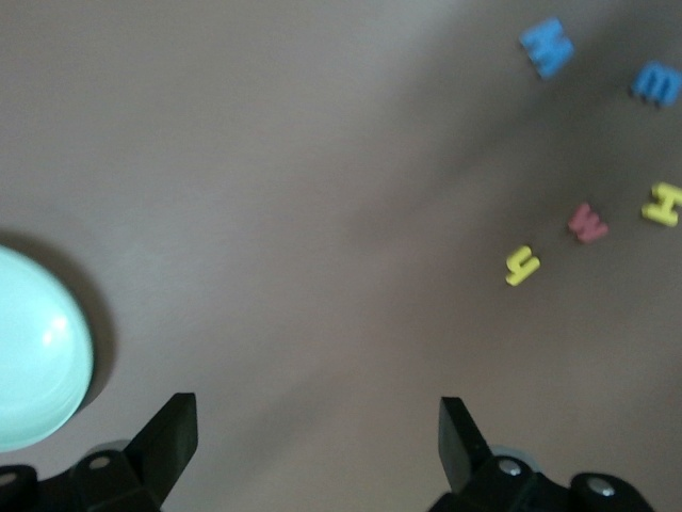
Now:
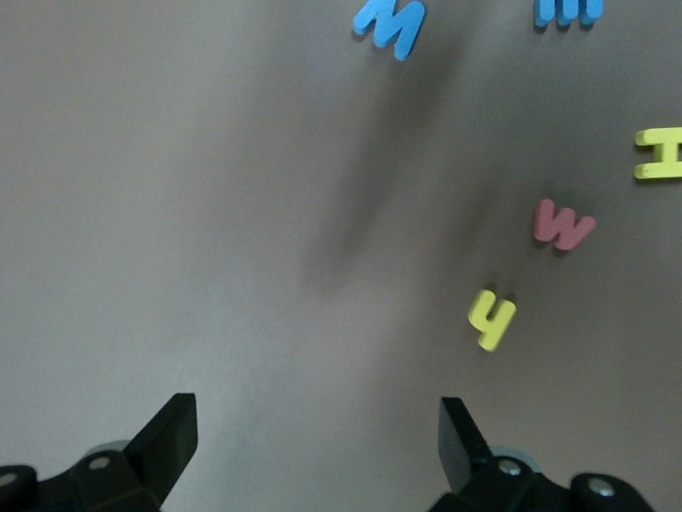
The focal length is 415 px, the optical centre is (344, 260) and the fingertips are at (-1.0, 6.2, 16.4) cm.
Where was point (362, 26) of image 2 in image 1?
[527, 40]
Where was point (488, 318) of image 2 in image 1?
[520, 264]
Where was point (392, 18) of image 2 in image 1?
[549, 44]
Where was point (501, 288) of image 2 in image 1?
[535, 248]
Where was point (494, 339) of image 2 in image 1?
[519, 279]
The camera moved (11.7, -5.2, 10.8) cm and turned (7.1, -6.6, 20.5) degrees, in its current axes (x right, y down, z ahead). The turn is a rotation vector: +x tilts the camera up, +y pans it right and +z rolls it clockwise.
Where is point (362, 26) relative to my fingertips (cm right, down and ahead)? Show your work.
Match in image 1: (527, 40)
Lens distortion: small
Without the rotation = (527, 40) rotated by (-7.1, 6.6, -20.5) degrees = (492, 37)
Shift in x = 492 − 362 = 130 px
Pixels from centre = 492 − 344 = 148 px
Depth = (focal length × move right − pixels from centre × move ahead) ÷ shift = (415 × 11.7 − 148 × 10.8) ÷ 130 = (4855.5 − 1598.4) ÷ 130 = 3257.1 ÷ 130 = 25.1 cm
Right of the camera = (x − centre x) × depth ÷ focal length = (362 − 344) × 25.1 ÷ 415 = 1.1 cm
Down from the camera = (y − centre y) × depth ÷ focal length = (26 − 260) × 25.1 ÷ 415 = -14.2 cm
Offset = (right, down, depth) − fingertips = (1.1, -14.2, 25.1) − (-1.0, 6.2, 16.4) = (2.1, -20.4, 8.7) cm
Would the fingertips close on that exact spot? no
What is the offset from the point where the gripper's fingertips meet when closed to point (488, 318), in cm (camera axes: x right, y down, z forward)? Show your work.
Match in image 1: (520, 264)
Lens distortion: small
Without the rotation = (520, 264) rotated by (-7.1, 6.6, -20.5) degrees = (577, 242)
Shift in x = 577 − 488 = 89 px
Pixels from centre = 577 − 344 = 233 px
Depth = (focal length × move right − pixels from centre × move ahead) ÷ shift = (415 × 11.7 − 233 × 10.8) ÷ 89 = (4855.5 − 2516.4) ÷ 89 = 2339.1 ÷ 89 = 26.3 cm
Right of the camera = (x − centre x) × depth ÷ focal length = (488 − 344) × 26.3 ÷ 415 = 9.1 cm
Down from the camera = (y − centre y) × depth ÷ focal length = (318 − 260) × 26.3 ÷ 415 = 3.7 cm
Offset = (right, down, depth) − fingertips = (9.1, 3.7, 26.3) − (-1.0, 6.2, 16.4) = (10.1, -2.5, 9.9) cm
Would the fingertips close on that exact spot? no
